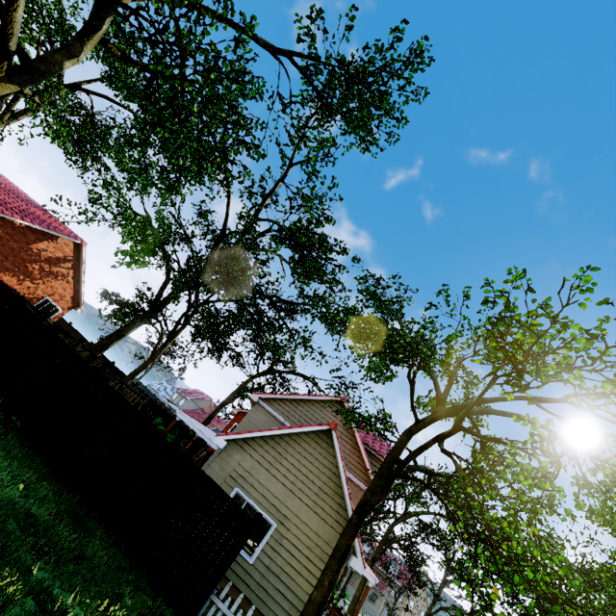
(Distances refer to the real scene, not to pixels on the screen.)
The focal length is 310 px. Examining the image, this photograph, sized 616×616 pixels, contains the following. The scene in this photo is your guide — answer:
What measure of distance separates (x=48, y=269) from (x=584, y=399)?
27893mm

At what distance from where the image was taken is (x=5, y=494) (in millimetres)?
5969

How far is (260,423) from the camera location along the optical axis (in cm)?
1762

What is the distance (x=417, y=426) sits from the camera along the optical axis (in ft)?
34.6

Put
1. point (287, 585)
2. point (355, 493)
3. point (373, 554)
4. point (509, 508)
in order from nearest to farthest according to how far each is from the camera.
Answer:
1. point (509, 508)
2. point (287, 585)
3. point (355, 493)
4. point (373, 554)

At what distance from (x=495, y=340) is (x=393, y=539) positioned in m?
30.4

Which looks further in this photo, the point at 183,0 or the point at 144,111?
the point at 144,111

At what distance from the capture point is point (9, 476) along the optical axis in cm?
637

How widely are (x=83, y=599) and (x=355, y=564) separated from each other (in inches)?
342

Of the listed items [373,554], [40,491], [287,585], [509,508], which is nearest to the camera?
[509,508]

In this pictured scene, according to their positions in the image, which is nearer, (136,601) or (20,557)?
(20,557)

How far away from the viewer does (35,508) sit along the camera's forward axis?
6.18 m

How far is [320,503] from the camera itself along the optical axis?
38.5 feet

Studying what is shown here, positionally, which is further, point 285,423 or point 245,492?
point 285,423

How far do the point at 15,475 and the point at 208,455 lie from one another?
21.5m

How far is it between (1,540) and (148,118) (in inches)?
308

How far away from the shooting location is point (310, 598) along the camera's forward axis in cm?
835

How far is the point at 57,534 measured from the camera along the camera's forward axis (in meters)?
6.07

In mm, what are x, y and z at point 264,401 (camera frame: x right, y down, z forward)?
(-2597, 5565, 18266)

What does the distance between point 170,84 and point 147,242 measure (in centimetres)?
1688

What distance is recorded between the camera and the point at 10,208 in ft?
59.6

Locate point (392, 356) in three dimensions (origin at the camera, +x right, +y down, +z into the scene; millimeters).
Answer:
(2993, 1727, 10945)

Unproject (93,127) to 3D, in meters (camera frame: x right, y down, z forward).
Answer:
(-27.73, -23.36, 39.88)
